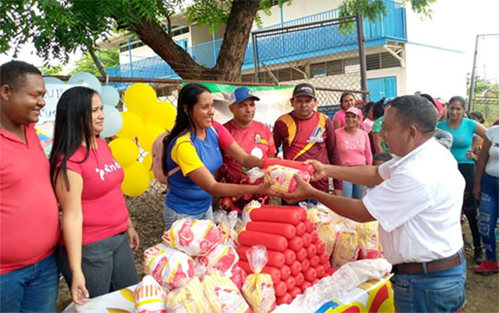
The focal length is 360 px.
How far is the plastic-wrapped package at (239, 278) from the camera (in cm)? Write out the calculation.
Endpoints: (236, 264), (240, 288)
True size ≈ 13.7 cm
Apparent size = sqrt((240 - 236)^2 + (288 - 264)^2) = 24 px
Depth = focal length * true size / apparent size = 360 * 13.7 / 24 = 205.5 cm
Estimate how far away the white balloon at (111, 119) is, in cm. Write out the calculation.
Endpoints: (109, 105), (105, 138)
True size ≈ 32.5 cm
Apparent size = sqrt((109 - 105)^2 + (138 - 105)^2) = 33 px
Depth = focal length * true size / apparent size = 360 * 32.5 / 33 = 354.5 cm
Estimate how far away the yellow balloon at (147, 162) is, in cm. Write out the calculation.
Endpoints: (150, 153), (149, 170)
True size ≈ 19.4 cm
Apparent size = sqrt((150 - 149)^2 + (170 - 153)^2) = 17 px
Depth = focal length * true size / apparent size = 360 * 19.4 / 17 = 410.8 cm
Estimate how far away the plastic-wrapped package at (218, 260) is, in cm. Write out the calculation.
Endpoints: (197, 258), (239, 258)
True size ≈ 23.4 cm
Apparent size = 239 - 197 = 42 px
Depth = focal length * true size / apparent size = 360 * 23.4 / 42 = 200.6 cm
